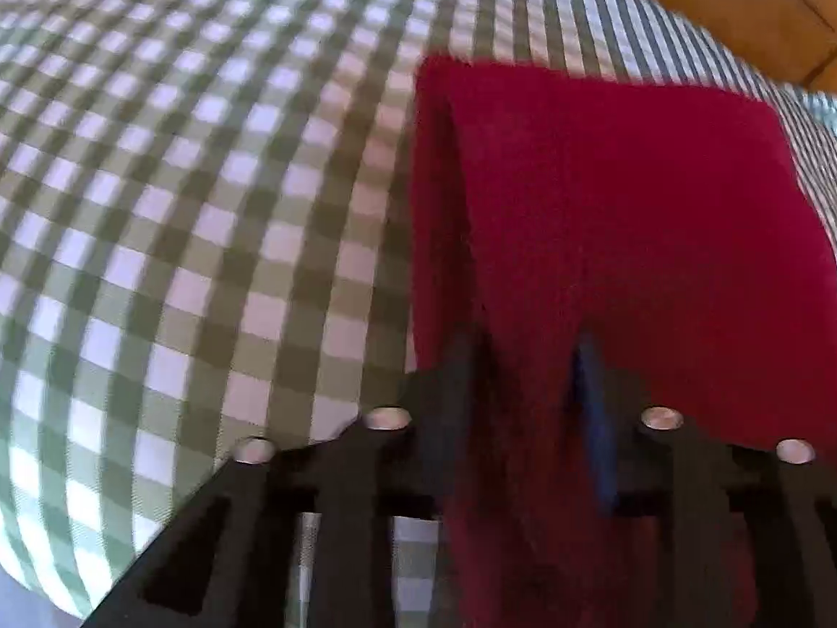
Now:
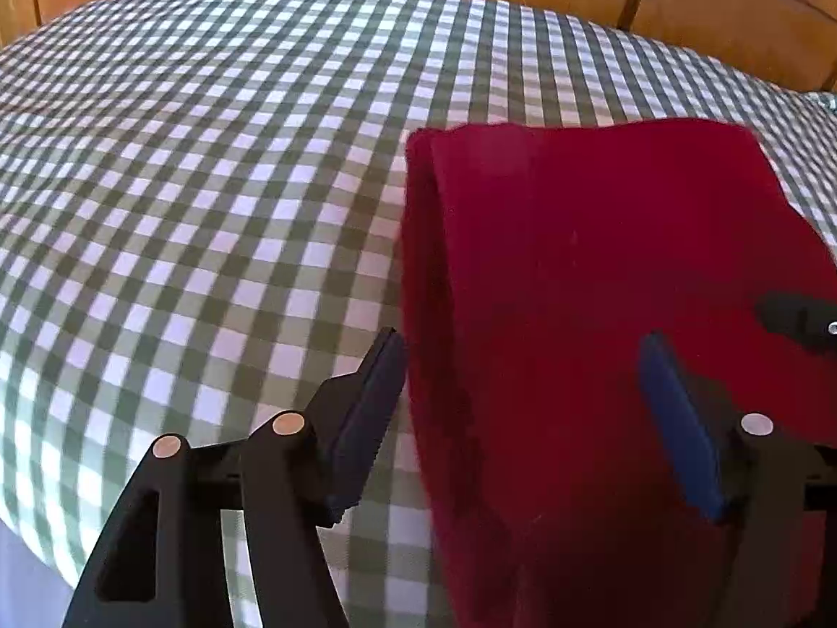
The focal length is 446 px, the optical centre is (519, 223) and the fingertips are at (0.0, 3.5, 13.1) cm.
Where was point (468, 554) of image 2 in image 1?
[496, 558]
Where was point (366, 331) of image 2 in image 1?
[362, 284]
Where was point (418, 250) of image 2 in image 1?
[428, 192]
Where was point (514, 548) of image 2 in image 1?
[553, 547]
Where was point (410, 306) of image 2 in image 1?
[419, 258]
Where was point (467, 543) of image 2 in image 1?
[495, 547]
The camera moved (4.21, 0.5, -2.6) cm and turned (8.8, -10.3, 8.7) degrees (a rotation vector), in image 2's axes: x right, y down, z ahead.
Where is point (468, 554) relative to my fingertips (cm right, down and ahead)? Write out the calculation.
Match in image 1: (496, 558)
Lens distortion: too large to triangulate
Depth ≈ 11.7 cm
Right of the camera ≈ -1.7 cm
Down from the camera ≈ 11.0 cm
Offset = (right, down, depth) - fingertips = (-1.7, 11.0, 11.7) - (0.0, 3.5, 13.1) = (-1.7, 7.5, -1.4) cm
Would closing now pinch that exact spot? no
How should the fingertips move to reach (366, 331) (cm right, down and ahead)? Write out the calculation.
Match in image 1: (362, 284)
Lens distortion: small
Without the rotation = (362, 284) rotated by (-8.8, 10.3, -8.7) degrees = (459, 369)
Disparity in x = 459 - 366 = 93 px
Pixels from centre = 459 - 519 = -60 px
Depth = (focal length × move right - pixels from centre × move ahead) / disparity = (446 × 4.21 - (-60) × (-2.6)) / 93 = (1877.66 - 156) / 93 = 1721.66 / 93 = 18.5 cm
Right of the camera ≈ -6.8 cm
Down from the camera ≈ 4.8 cm
Offset = (right, down, depth) - fingertips = (-6.8, 4.8, 18.5) - (0.0, 3.5, 13.1) = (-6.8, 1.3, 5.4) cm
Would closing now pinch that exact spot? no
